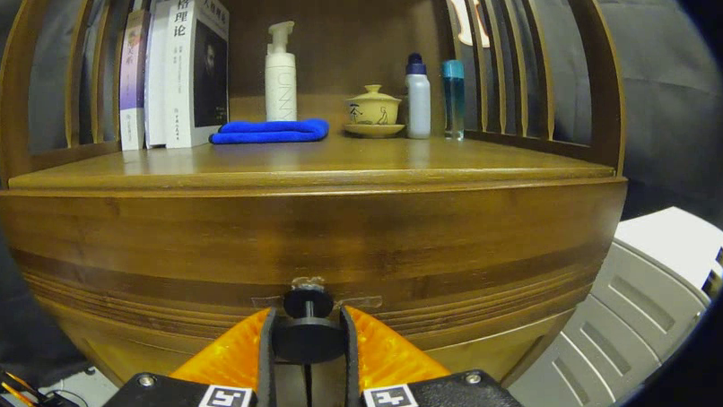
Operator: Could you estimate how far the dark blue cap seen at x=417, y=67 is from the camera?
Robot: Depth: 362 millimetres.
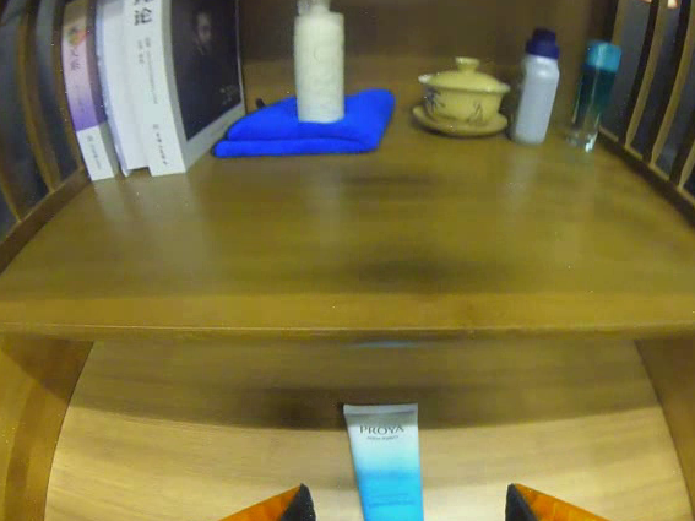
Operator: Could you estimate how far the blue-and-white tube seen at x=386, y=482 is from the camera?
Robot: Depth: 200 millimetres.
